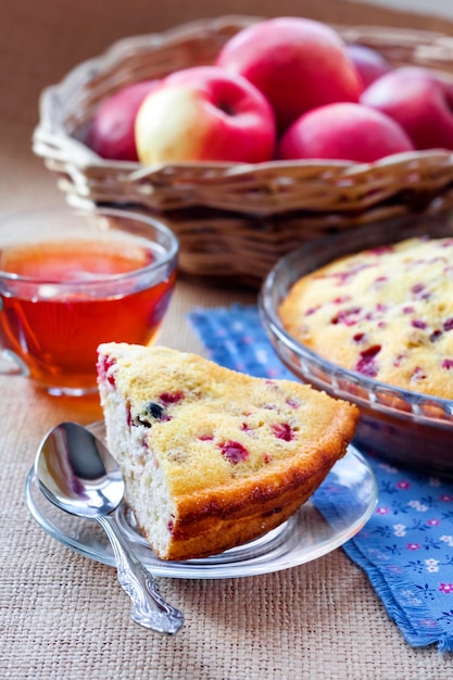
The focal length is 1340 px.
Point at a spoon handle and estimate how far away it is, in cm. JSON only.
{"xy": [140, 586], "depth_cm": 49.6}
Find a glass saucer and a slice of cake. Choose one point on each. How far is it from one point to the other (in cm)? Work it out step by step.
Glass saucer: pixel (240, 561), depth ~ 52.6 cm
Slice of cake: pixel (213, 445), depth ~ 52.7 cm
Offset in the image plane ~ 4.6 cm
Depth offset = 52.7 - 52.6 = 0.1 cm
Straight-line distance = sqrt(offset in the image plane**2 + depth offset**2) = sqrt(4.6**2 + 0.1**2) = 4.6 cm
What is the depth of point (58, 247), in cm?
69.4
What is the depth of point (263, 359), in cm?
71.5
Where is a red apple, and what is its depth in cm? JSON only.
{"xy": [292, 65], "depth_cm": 78.3}
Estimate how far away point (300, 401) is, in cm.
56.6
